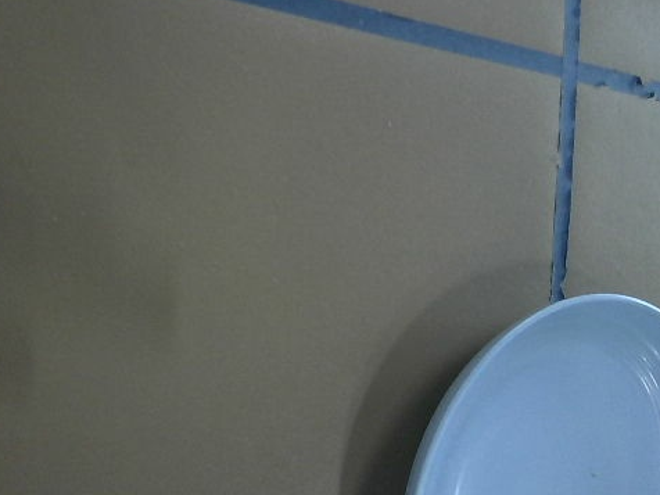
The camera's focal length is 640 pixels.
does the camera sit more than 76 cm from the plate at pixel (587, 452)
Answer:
No
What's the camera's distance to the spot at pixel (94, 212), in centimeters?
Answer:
The spot at pixel (94, 212) sits about 21.5 cm away.
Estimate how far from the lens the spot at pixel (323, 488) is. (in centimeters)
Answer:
Its depth is about 25.4 cm.
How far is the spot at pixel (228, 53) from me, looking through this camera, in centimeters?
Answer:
Around 23.3 cm.
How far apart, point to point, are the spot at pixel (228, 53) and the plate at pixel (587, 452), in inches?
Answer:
Roughly 9.7 in.
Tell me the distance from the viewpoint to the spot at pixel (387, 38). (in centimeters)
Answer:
Roughly 26.1 cm.
